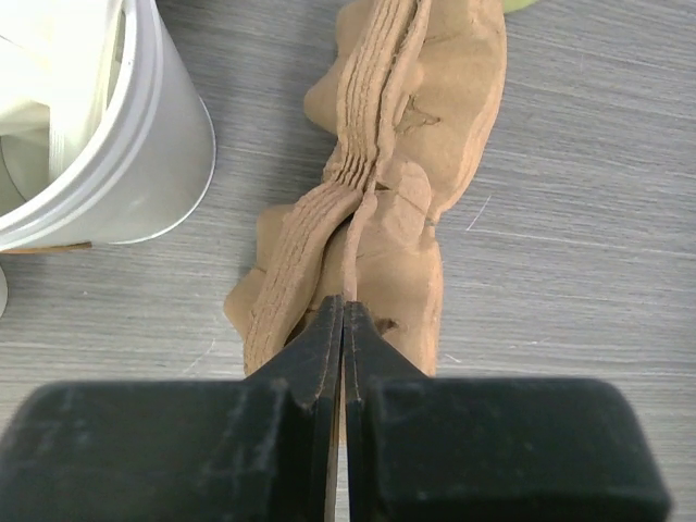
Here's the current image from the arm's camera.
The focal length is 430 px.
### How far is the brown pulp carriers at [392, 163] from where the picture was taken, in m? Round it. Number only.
0.18

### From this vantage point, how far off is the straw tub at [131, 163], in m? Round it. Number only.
0.11

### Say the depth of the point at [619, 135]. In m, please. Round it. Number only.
0.29

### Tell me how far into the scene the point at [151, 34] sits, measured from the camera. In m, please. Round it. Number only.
0.10

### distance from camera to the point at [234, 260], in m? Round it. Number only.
0.25

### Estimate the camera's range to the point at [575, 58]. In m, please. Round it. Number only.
0.28

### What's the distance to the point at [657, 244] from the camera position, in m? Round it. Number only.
0.30

